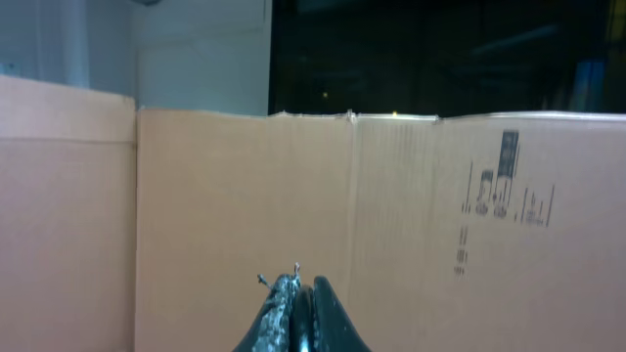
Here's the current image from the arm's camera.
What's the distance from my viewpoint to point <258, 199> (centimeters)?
approx. 70.1 centimeters
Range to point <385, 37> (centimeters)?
approx. 209.7 centimeters
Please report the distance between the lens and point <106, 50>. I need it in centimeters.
approx. 259.0 centimeters
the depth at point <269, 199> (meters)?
approx. 0.685 meters
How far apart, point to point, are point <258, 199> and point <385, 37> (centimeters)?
approx. 180.3 centimeters
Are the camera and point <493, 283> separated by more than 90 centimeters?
nope
